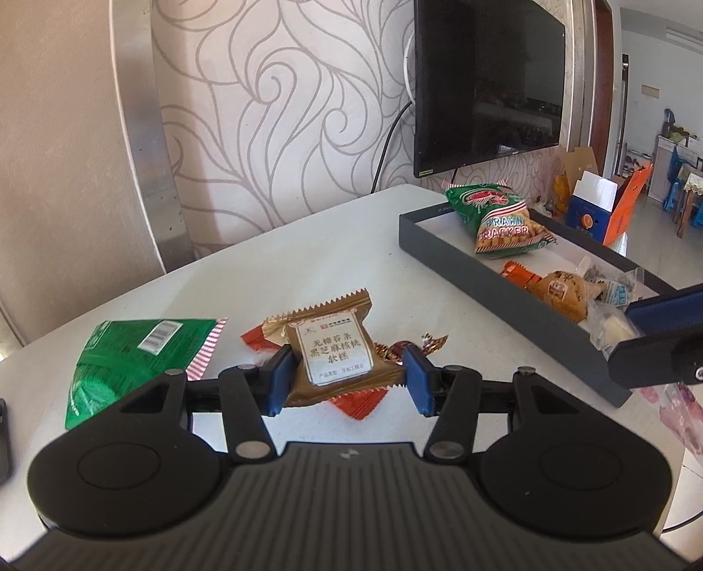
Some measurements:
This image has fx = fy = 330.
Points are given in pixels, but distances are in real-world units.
A straight line from the spot at pixel (x=530, y=178) to the spot at pixel (x=453, y=181) would be 607mm long.
As the crow flies, the spot at pixel (x=142, y=376) to the spot at pixel (x=251, y=61) is 478mm.
Measured from the camera, the farther of the spot at pixel (x=530, y=178) and the spot at pixel (x=142, y=376) is the spot at pixel (x=530, y=178).
Between the spot at pixel (x=251, y=61) and the spot at pixel (x=314, y=392), the greater distance from the camera belongs to the spot at pixel (x=251, y=61).
When the spot at pixel (x=225, y=155) and the spot at pixel (x=453, y=181) are compared by camera distance, the farther is the spot at pixel (x=453, y=181).
